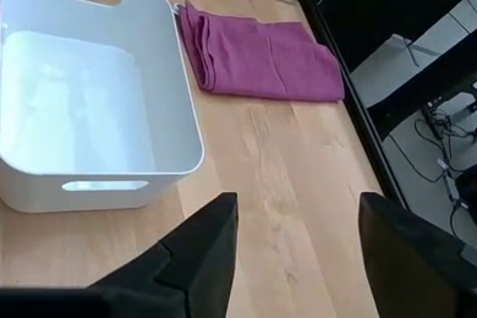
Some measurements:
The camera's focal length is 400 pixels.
Question: Could you work out how far sideways the hand must move to line up with the white plastic bin at [99, 144]? I need it in mm.
Answer: 152 millimetres to the left, approximately.

Question: how far till the fingertips are even with the white plastic bin at [99, 144]
I need it in mm.
Answer: 231 millimetres ahead.

